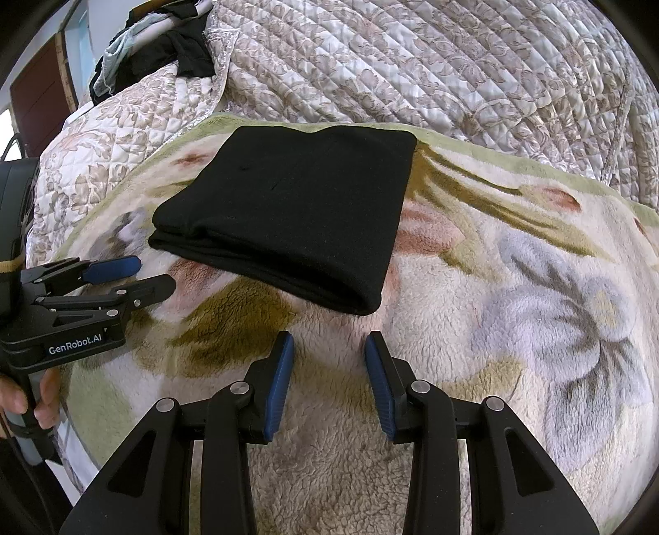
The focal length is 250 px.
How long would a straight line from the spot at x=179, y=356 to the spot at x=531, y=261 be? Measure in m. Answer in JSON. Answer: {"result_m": 0.236}
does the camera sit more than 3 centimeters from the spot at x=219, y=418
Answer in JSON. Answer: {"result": true}
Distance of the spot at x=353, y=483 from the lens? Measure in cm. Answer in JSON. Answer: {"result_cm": 7.4}
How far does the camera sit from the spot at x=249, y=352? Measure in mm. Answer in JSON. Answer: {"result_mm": 117}
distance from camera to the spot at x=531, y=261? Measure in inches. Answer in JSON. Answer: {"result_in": 5.5}
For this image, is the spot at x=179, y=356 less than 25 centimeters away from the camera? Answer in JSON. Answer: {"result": true}
